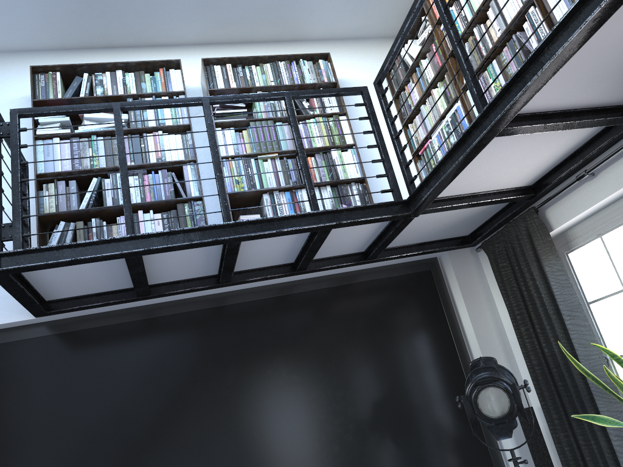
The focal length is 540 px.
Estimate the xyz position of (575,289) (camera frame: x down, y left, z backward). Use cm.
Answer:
(50, -169, -344)

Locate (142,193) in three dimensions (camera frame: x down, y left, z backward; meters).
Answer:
(-0.13, 1.13, -3.60)

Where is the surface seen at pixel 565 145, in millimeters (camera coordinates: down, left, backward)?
(-361, -1383, -2935)

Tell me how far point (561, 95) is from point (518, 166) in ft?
2.41

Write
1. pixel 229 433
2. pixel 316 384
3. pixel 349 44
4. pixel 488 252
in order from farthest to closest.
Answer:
pixel 349 44
pixel 488 252
pixel 316 384
pixel 229 433

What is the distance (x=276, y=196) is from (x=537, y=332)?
6.37 ft

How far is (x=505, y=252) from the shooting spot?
3724 millimetres

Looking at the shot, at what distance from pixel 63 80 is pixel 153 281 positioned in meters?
1.70

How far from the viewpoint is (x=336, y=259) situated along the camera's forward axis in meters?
3.92

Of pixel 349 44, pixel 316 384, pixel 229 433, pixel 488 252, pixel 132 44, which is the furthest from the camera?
pixel 349 44

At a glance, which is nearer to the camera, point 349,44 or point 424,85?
point 424,85

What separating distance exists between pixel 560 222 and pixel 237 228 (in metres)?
1.98

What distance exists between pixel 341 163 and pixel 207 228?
1433 millimetres

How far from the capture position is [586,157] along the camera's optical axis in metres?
2.97

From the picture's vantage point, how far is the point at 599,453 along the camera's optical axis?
3.09m

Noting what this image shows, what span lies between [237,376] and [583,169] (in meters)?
2.51

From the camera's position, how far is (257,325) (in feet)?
12.4

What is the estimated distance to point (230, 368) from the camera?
3618 millimetres

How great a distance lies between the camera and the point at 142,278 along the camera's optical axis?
10.5 ft

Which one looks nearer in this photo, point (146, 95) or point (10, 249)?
point (10, 249)

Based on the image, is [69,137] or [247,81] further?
[247,81]

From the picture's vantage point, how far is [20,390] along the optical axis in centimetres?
331

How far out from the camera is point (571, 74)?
2225 millimetres
